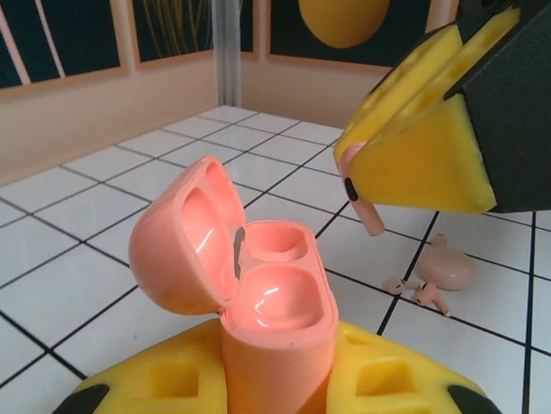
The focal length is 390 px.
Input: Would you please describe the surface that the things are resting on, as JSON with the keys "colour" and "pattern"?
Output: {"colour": "white", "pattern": "a grid of black lines"}
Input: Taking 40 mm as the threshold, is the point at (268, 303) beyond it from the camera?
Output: Yes
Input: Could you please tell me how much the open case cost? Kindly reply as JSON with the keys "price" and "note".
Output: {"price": null, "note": "The price can't be told from the photo."}
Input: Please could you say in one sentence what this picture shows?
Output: Yellow gripper fingers hold an open coral-pink case while another yellow gripper holds a small pink earbud-like piece above a white surface with black grid lines, where a few more small pink items lie.
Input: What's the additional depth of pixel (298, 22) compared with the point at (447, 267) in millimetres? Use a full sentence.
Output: The difference in camera distance, pixel (298, 22) minus the point at (447, 267), is 405 mm.
